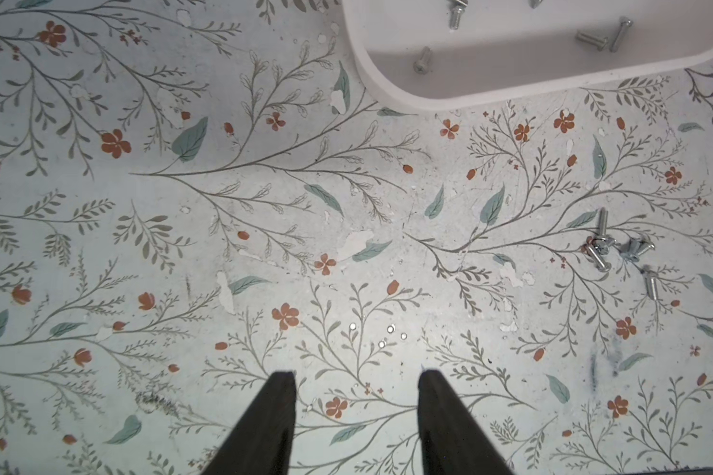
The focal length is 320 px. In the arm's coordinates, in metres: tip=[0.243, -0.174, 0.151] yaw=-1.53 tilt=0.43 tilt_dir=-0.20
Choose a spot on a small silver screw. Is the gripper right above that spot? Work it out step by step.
Small silver screw: at (624, 22)
Going straight down, the gripper lands at: (342, 268)
Offset right in the picture ≈ 0.216 m
Offset up in the picture ≈ 0.174 m
Picture right, in the arm's axes = (cos(yaw), sin(yaw)) = (cos(-1.53), sin(-1.53)) = (0.041, -0.999)
Picture up, in the arm's axes = (-sin(yaw), cos(yaw)) = (0.999, 0.041)
Move = offset right × picture right + offset up × picture up = 0.216 × (0.041, -0.999) + 0.174 × (0.999, 0.041) = (0.183, -0.209) m
New position = tip + move = (0.243, -0.174) + (0.183, -0.209) = (0.426, -0.383) m
Distance to move = √(0.183² + (-0.209)²) = 0.278 m
Lined up (within 0.02 m)? 0.278 ≥ 0.02, so no
